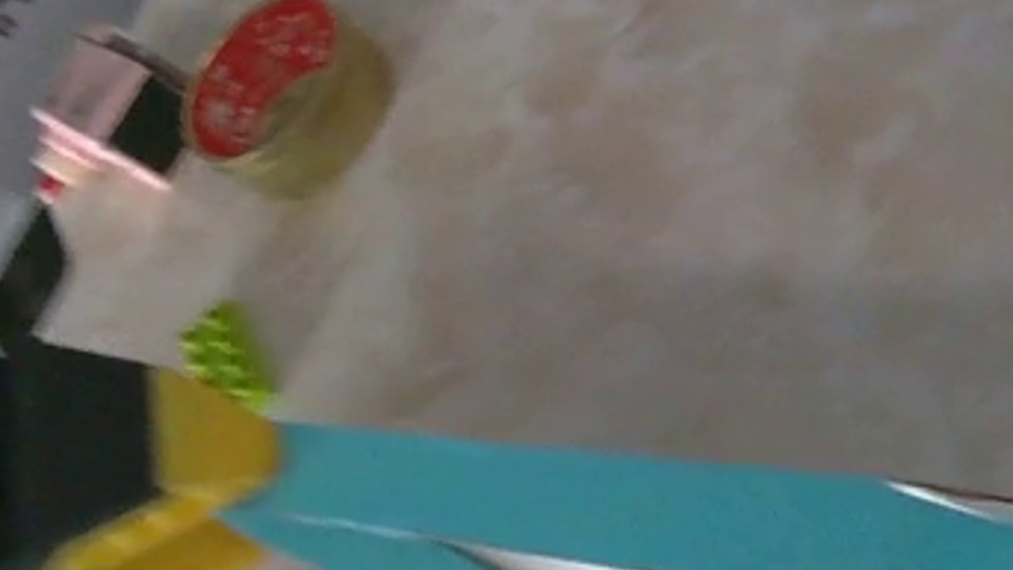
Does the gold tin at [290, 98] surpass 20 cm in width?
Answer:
No
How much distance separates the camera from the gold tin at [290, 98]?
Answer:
53.6 cm
